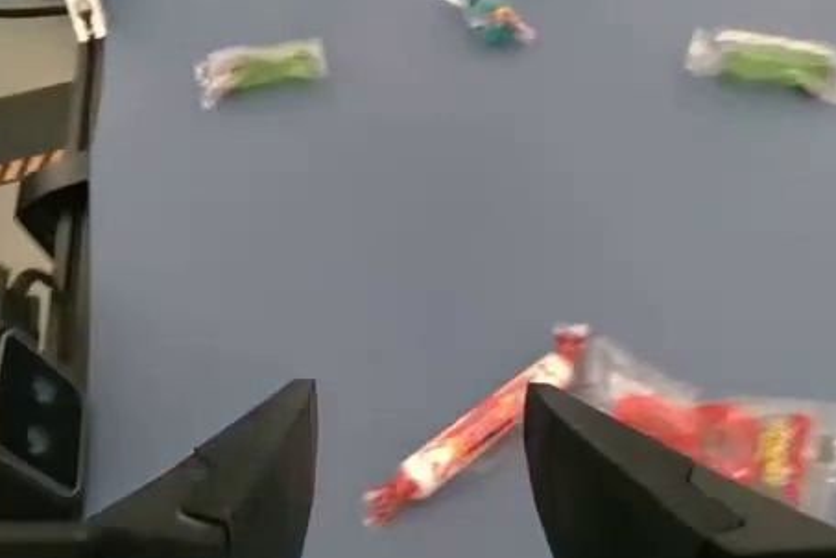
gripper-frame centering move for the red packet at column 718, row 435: right: 0.09 m, down: 0.04 m
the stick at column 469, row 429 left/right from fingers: right: 0.02 m
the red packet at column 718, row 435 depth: 0.17 m
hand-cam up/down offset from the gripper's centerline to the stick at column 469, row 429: down: 0.04 m
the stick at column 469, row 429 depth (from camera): 0.18 m
